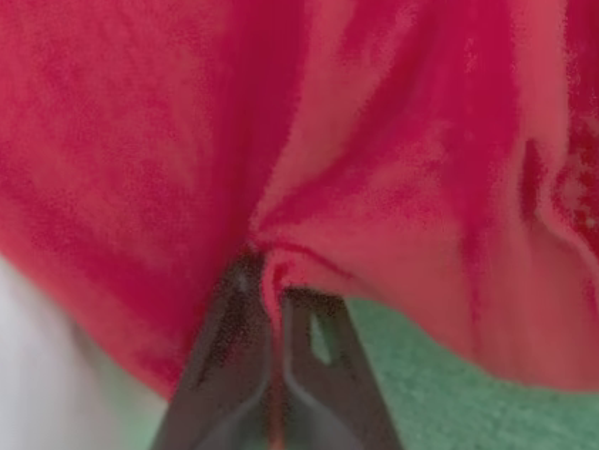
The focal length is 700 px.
[request] What depth does the camera see point x=339, y=258 at?
[reply] about 0.085 m
[request] Check whether the distance from the camera to point x=262, y=24 exceeds 0.2 m. Return a boolean.
[reply] false
[request] Distance of point x=443, y=190 from the lens?
[reply] about 0.082 m
[request] depth of point x=269, y=79
[reply] about 0.085 m
[request] What is the distance between the camera and point x=232, y=383?
[reply] about 0.074 m
[request] Find the distance between point x=443, y=190 and point x=262, y=24.
[reply] about 0.029 m
